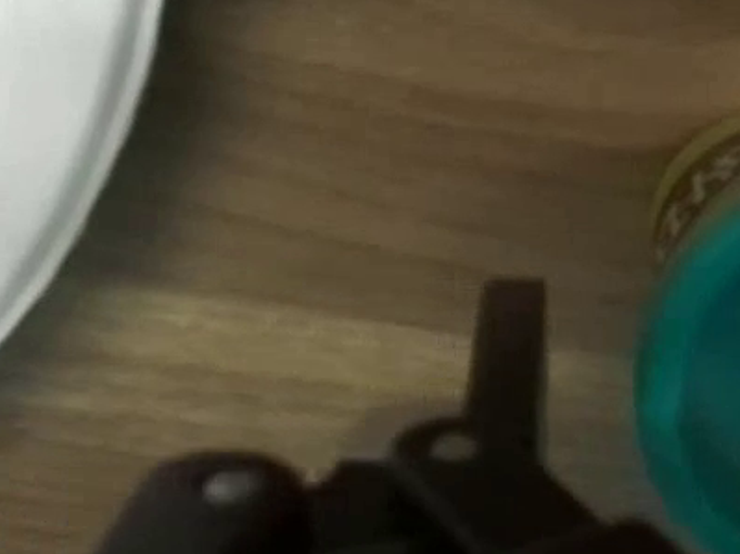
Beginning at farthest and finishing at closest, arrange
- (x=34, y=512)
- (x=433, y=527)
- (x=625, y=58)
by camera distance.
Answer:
(x=34, y=512) → (x=625, y=58) → (x=433, y=527)

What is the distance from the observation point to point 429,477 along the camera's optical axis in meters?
0.119

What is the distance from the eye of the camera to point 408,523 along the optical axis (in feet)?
0.389

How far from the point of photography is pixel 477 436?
4.88 inches

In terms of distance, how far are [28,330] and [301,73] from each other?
58 mm

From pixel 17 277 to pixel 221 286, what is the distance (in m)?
0.032

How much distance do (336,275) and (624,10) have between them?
58mm

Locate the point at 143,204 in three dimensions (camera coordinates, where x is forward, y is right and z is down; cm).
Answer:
(20.4, -3.2, -1.1)

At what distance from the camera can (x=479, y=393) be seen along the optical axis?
5.26 inches

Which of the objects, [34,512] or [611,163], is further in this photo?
[34,512]

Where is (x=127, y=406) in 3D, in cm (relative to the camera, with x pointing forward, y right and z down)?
(21.7, -3.6, 1.9)

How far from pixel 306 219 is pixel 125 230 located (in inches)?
1.03

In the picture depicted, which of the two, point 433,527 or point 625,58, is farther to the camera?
point 625,58

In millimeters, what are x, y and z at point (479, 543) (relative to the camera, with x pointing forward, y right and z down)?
(106, 9, 20)

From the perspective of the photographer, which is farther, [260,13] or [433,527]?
[260,13]

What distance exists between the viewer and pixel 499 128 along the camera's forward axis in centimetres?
19.4

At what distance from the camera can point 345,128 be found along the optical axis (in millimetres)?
196

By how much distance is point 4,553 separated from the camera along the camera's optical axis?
0.228 m

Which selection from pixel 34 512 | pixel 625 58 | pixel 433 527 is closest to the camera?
pixel 433 527

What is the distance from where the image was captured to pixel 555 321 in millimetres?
205

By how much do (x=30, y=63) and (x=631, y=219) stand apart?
85 millimetres

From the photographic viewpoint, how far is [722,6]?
18.4 centimetres

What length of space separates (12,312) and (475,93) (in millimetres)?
68
